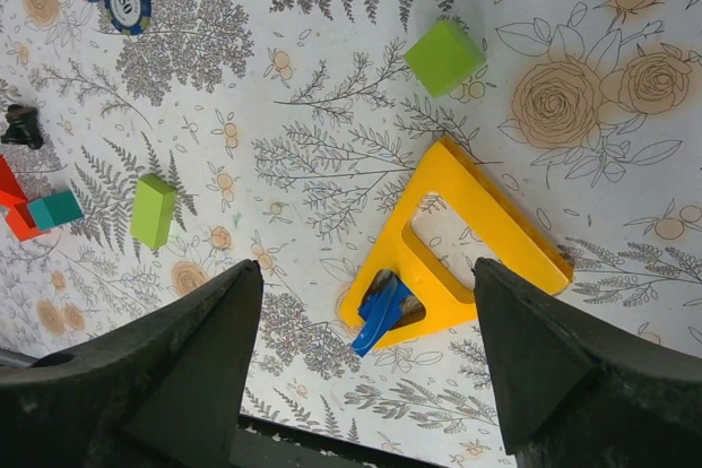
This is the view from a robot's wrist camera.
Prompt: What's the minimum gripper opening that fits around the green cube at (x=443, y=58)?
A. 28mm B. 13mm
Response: A

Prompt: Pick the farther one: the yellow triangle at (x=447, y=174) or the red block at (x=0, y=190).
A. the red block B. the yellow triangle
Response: A

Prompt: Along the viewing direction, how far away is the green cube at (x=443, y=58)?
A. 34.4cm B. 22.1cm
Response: B

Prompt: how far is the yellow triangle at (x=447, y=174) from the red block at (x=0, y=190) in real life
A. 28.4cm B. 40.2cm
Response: B

